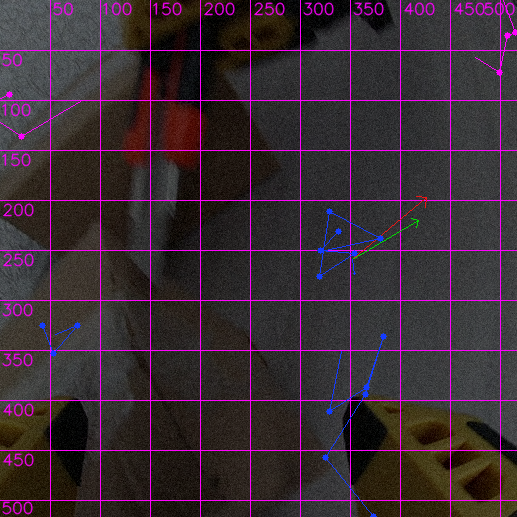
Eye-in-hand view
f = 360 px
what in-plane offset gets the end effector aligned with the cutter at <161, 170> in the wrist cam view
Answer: Go 2.0 cm to the left and 5.1 cm up.
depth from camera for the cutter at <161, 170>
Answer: 12.4 cm, roughly.
